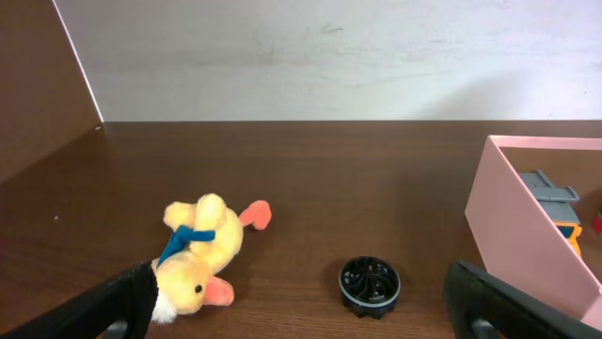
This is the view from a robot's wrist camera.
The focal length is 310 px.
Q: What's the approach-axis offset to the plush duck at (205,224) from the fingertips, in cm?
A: 15.1 centimeters
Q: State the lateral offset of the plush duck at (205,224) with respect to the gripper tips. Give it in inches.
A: Left by 3.4 inches
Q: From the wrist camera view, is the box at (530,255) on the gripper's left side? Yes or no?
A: No
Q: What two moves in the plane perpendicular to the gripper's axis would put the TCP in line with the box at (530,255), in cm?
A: Right by 16.5 centimeters, down by 7.9 centimeters
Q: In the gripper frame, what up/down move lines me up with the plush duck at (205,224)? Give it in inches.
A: Down by 3.6 inches
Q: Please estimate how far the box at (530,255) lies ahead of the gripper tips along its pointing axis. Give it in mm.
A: 99 millimeters
